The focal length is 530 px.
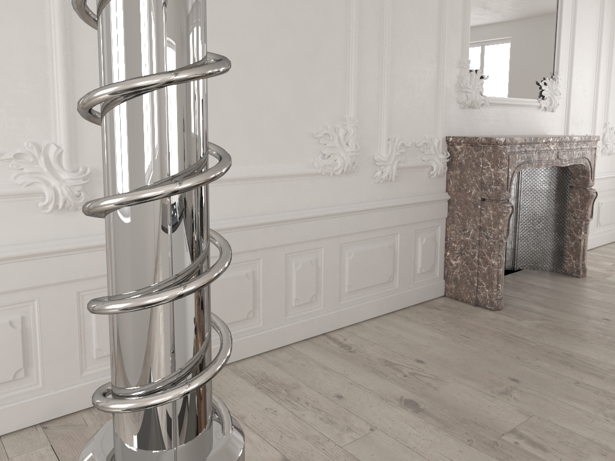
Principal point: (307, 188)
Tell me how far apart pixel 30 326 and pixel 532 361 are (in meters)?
2.59

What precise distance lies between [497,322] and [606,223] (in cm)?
314

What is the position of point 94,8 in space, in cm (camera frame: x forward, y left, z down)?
(233, 93, -79)

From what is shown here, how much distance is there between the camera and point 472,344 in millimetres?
3232

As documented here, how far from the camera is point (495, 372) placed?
9.40 feet

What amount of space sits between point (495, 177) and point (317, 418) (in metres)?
2.14

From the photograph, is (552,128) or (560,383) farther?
(552,128)

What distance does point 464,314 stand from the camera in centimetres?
374

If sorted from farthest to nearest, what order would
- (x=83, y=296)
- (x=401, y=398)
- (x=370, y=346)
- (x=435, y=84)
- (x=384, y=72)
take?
(x=435, y=84) → (x=384, y=72) → (x=370, y=346) → (x=401, y=398) → (x=83, y=296)

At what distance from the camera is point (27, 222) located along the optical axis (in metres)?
2.25

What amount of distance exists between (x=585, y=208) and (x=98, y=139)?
4.00 m

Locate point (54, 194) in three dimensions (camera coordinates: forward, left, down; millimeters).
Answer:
(2249, 1072, 26)

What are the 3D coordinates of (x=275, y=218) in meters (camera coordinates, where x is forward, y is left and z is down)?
(3.01, 0.18, 0.17)

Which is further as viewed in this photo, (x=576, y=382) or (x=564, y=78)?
(x=564, y=78)

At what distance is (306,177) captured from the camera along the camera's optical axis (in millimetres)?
3167

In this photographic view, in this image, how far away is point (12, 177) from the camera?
2.18 meters

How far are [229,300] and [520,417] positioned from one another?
1538 mm

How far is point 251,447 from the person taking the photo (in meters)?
2.19

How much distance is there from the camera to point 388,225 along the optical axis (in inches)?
143

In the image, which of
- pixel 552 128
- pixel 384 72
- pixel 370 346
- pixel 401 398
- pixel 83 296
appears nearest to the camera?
pixel 83 296

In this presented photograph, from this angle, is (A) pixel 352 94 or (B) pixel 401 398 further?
(A) pixel 352 94

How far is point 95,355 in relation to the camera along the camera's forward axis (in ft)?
8.10

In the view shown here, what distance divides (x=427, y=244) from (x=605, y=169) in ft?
10.1
